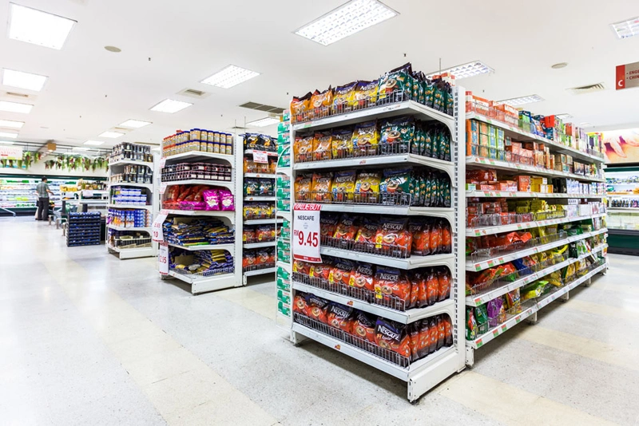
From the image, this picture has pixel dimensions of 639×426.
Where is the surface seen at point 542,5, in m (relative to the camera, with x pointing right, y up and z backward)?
(2.71, 2.53, -4.09)

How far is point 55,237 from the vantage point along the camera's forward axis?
10.3m

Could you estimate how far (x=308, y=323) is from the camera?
2.84 metres

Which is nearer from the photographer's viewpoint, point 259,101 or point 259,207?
point 259,207

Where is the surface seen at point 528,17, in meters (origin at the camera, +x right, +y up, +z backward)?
(2.72, 2.56, -4.39)

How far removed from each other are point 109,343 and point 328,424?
2155mm

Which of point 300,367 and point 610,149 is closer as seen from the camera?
point 300,367

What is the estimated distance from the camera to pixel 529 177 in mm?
3357

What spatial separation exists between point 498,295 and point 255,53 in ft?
16.9

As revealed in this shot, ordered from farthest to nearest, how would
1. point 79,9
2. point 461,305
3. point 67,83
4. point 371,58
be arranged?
point 67,83, point 371,58, point 79,9, point 461,305

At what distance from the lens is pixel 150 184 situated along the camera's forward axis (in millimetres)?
7566

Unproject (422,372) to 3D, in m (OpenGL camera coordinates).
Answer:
(0.66, -1.02, -2.16)

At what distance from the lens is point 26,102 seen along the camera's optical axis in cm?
872

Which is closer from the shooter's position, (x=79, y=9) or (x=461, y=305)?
(x=461, y=305)

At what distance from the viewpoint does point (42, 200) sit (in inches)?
643

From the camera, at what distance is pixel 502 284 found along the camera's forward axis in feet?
9.75

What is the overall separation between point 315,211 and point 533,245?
8.04ft

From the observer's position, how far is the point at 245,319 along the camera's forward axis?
3.56 metres

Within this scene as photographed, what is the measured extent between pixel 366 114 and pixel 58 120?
12416 millimetres

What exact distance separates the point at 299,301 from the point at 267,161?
2825 millimetres

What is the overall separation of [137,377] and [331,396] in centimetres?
136

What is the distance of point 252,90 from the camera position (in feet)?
25.2

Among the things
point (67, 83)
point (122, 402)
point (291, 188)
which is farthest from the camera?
point (67, 83)
